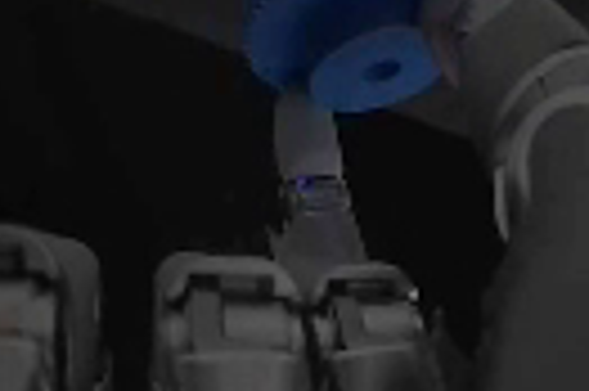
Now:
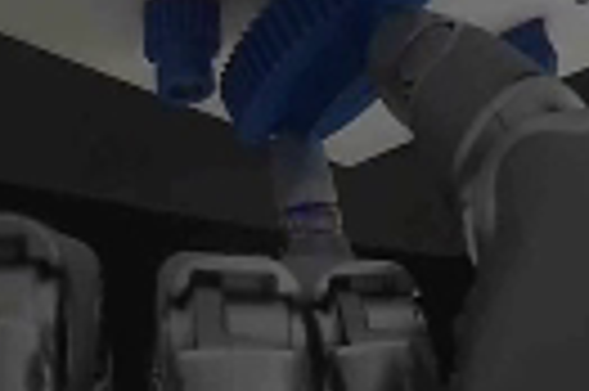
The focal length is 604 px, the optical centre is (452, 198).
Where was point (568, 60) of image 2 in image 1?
out of view
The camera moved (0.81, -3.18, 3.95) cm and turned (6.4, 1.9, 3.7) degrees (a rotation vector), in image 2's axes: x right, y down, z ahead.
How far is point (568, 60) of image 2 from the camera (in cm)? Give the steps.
Match in image 1: out of view, so can't triangulate
Depth by eye ≈ 26.0 cm
